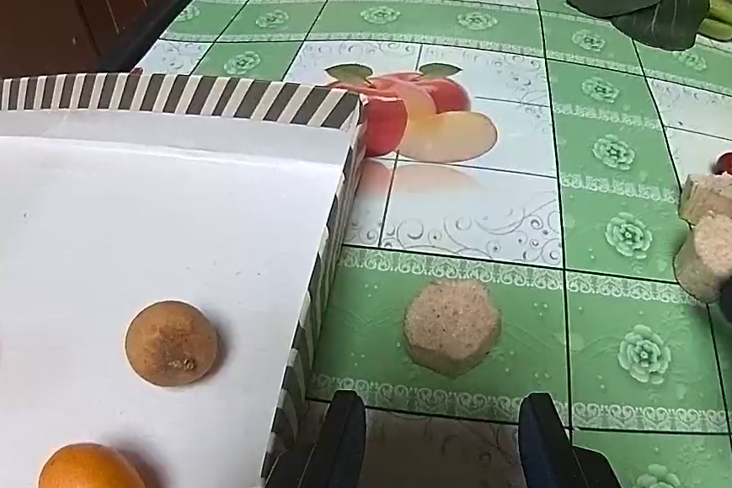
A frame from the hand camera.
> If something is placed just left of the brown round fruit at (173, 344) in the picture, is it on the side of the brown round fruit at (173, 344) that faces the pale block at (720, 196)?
no
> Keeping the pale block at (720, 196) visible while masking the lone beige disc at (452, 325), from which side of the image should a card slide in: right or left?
left
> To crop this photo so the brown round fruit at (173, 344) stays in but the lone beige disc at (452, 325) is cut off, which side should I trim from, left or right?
right
